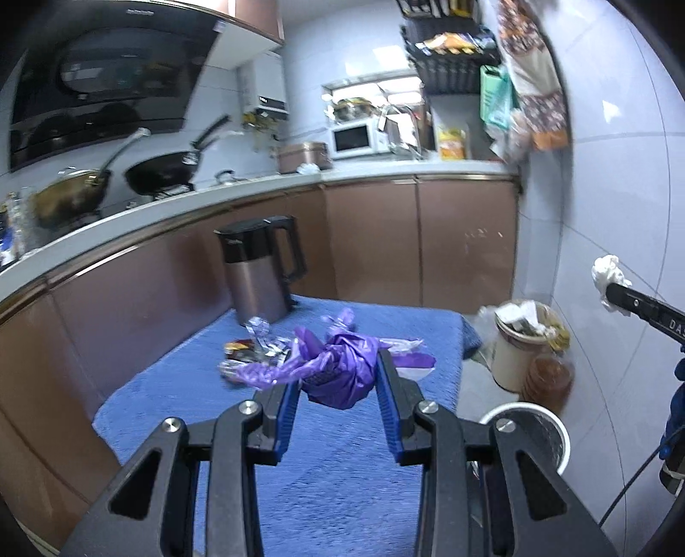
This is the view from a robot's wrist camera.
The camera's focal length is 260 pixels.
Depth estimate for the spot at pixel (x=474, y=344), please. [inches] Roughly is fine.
Maybe 21 inches.

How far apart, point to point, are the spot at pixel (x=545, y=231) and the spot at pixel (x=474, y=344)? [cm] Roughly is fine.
roughly 60 centimetres

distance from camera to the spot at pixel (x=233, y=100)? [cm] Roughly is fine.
Looks like 124 centimetres.

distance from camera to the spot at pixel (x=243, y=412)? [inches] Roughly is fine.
It's roughly 3 inches from the lens.

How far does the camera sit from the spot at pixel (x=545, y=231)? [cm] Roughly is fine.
The spot at pixel (x=545, y=231) sits about 74 centimetres away.

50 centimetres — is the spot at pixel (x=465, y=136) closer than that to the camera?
no

